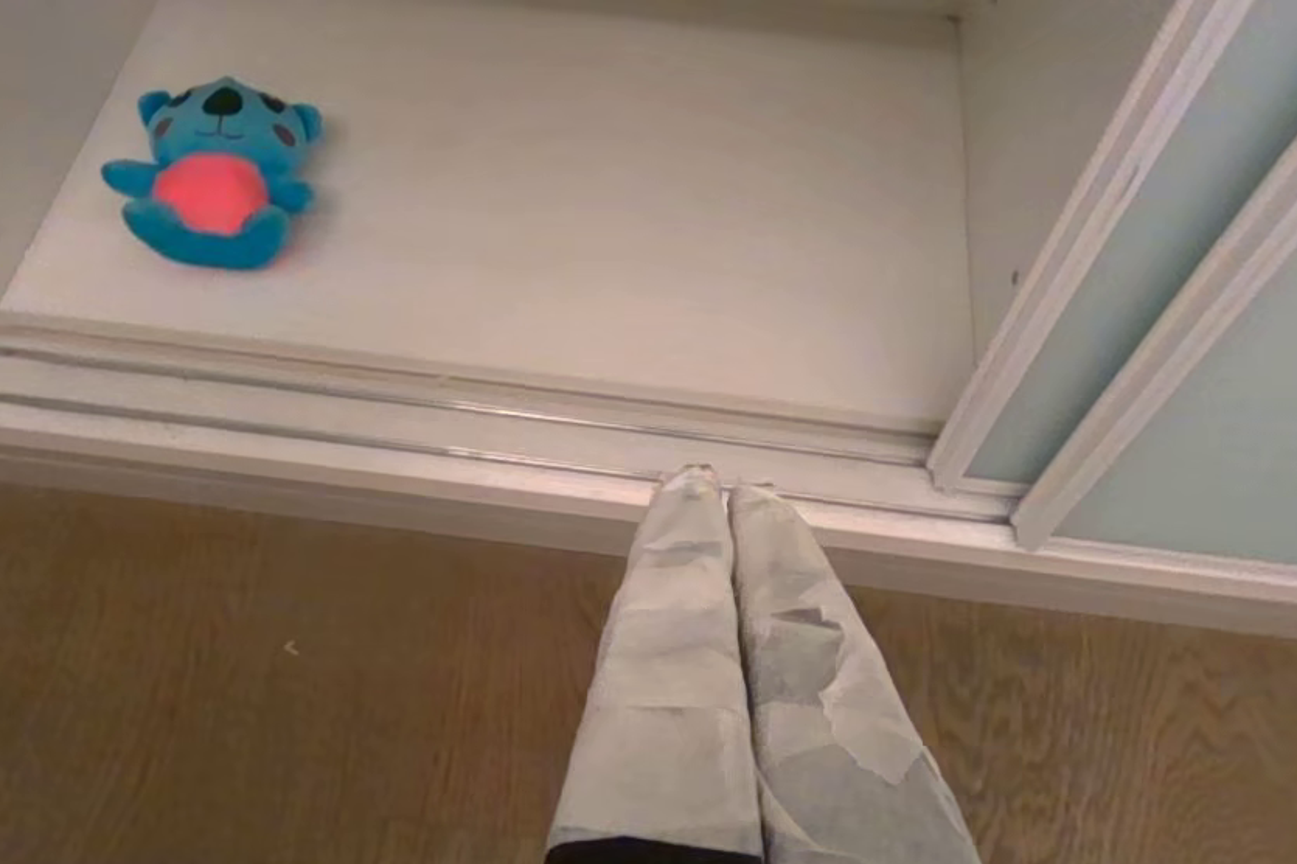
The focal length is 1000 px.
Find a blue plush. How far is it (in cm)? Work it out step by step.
Location: (219, 176)
Opposite edges: (179, 260), (243, 83)
Span in the image = sqrt((243 - 179)^2 + (260 - 83)^2) = 188 px
True span: about 14.4 cm
Depth = focal length * true span / span in the image = 1000 * 14.4 / 188 = 76.6 cm
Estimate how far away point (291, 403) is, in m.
0.73
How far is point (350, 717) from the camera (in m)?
0.70
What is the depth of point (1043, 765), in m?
0.71
